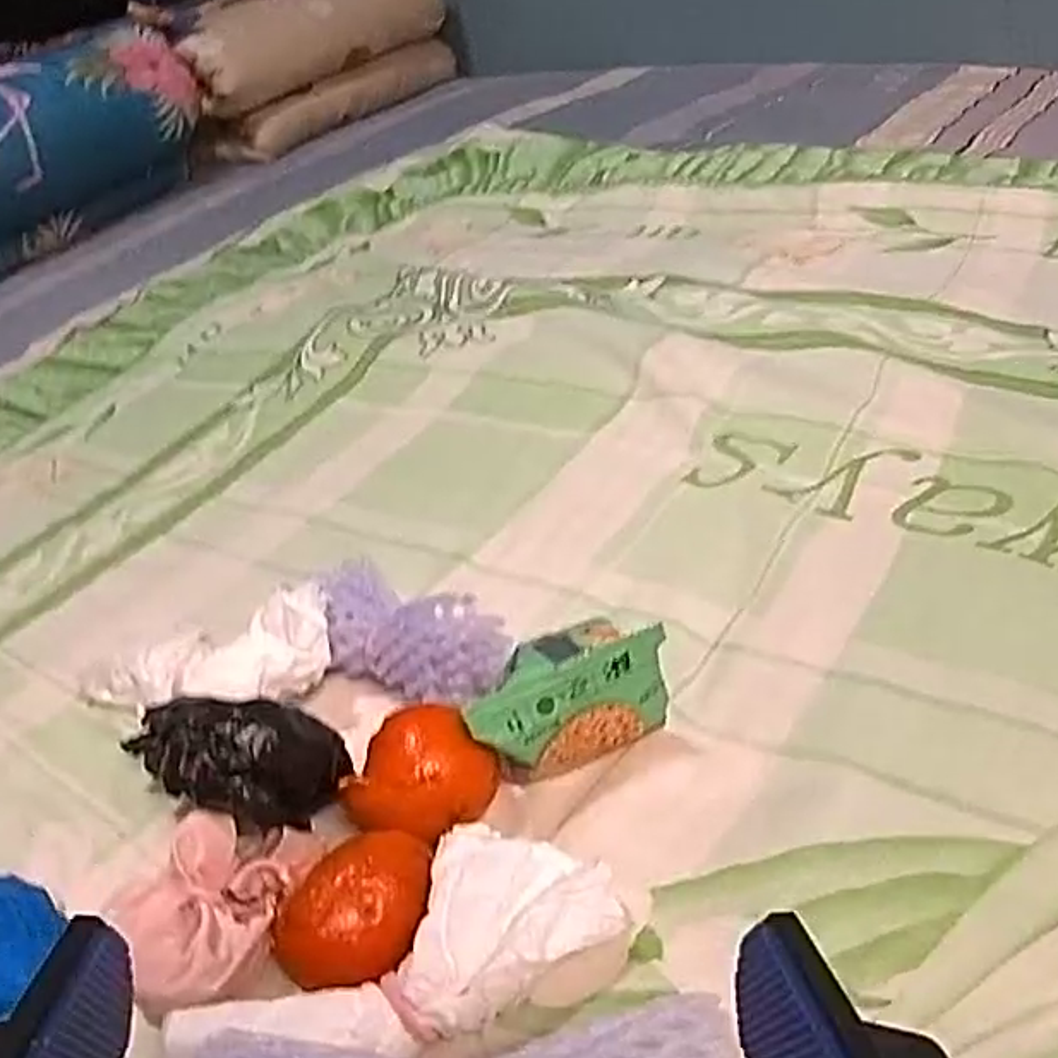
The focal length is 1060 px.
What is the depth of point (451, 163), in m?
1.158
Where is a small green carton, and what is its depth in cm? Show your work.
Position in the image: (587, 688)
Edge pixels: (551, 634), (594, 758)
Apparent size = √((594 - 551)² + (758 - 634)²) = 131 px
Real size ≈ 4.8 cm
Depth = focal length × real size / apparent size = 1060 × 4.8 / 131 = 38.8 cm
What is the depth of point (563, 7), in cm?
178.7
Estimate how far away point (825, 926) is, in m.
0.309
